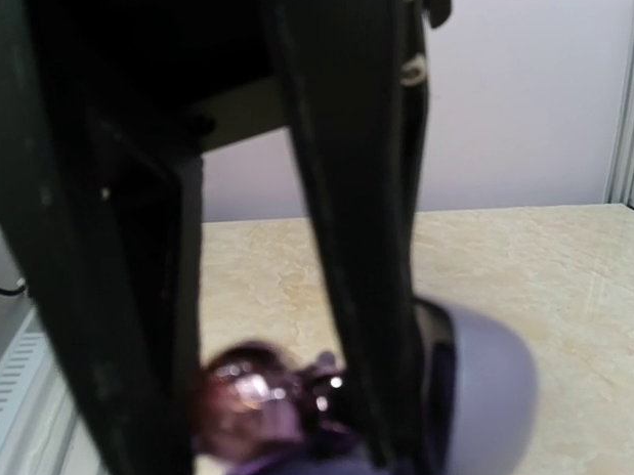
Could you estimate how far the spot at pixel <238, 312> is from the camera?
A) 48.4 centimetres
B) 91.7 centimetres
=> A
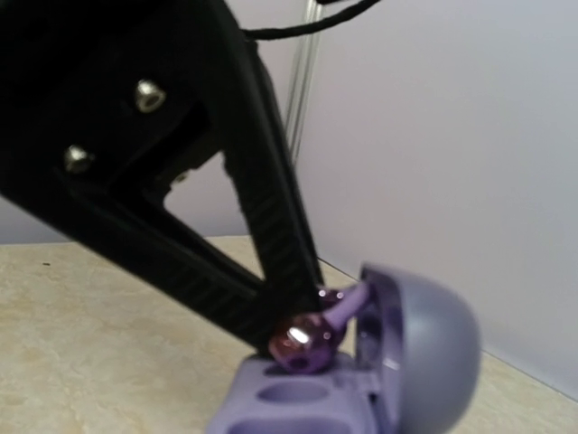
Could you estimate how far the spot at pixel <302, 101> is from the camera?
A) 33.0 centimetres
B) 56.4 centimetres
C) 96.5 centimetres
D) 19.3 centimetres
=> C
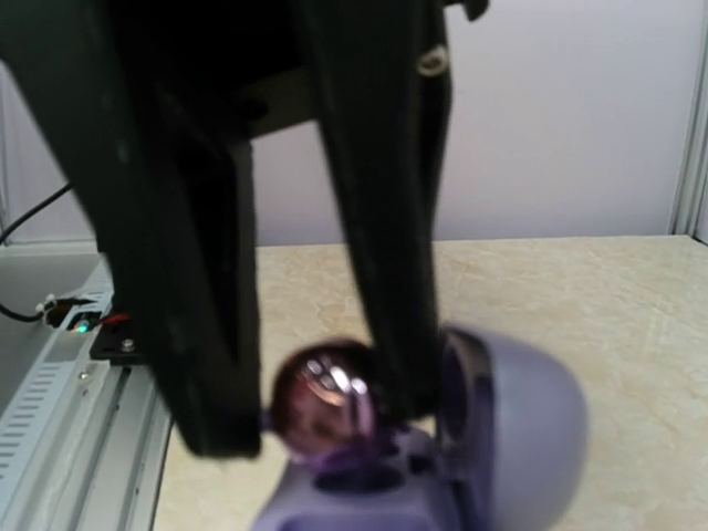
Could you estimate how far the spot at pixel <642, 185> is from the camera?
A) 137.1 centimetres
B) 81.8 centimetres
=> B
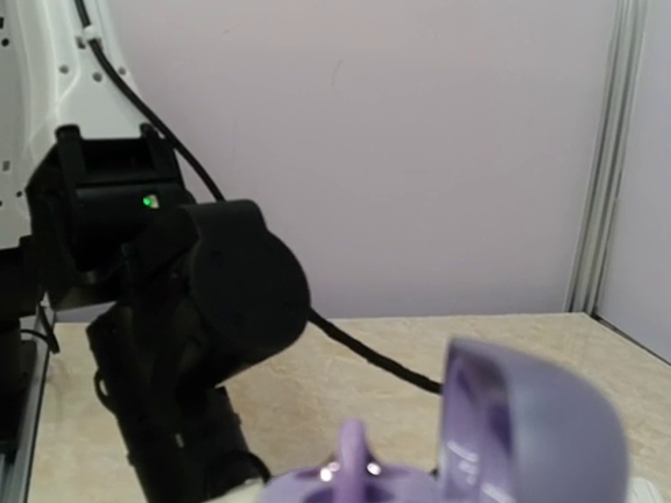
Could you estimate how far the spot at pixel <277, 254> is from the camera?
A) 17.4 centimetres
B) 49.9 centimetres
C) 29.4 centimetres
D) 10.2 centimetres
=> C
